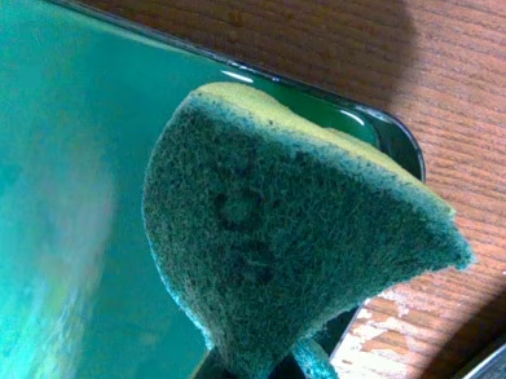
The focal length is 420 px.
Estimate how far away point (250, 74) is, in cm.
15.6
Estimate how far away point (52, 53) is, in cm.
15.9
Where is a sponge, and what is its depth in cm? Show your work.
Location: (291, 221)
Endpoints: (166, 126), (334, 315)
Size in the image = √((334 - 166)² + (315 - 126)²) = 253 px
Real size ≈ 5.0 cm
Depth = focal length · real size / size in the image = 420 · 5.0 / 253 = 8.3 cm
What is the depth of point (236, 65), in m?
0.15
